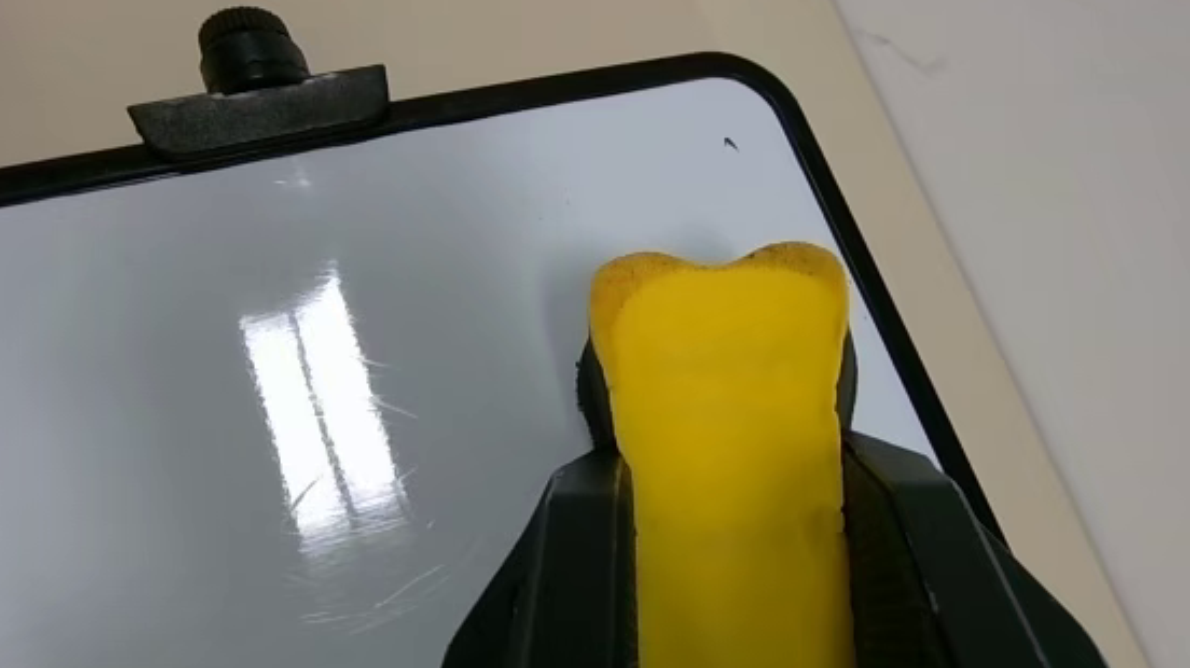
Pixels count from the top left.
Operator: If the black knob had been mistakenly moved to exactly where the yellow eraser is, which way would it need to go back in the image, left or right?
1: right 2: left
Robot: 2
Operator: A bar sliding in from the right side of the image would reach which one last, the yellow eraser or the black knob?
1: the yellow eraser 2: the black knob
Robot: 2
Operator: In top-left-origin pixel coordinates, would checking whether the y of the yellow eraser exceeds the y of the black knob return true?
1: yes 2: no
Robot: 1
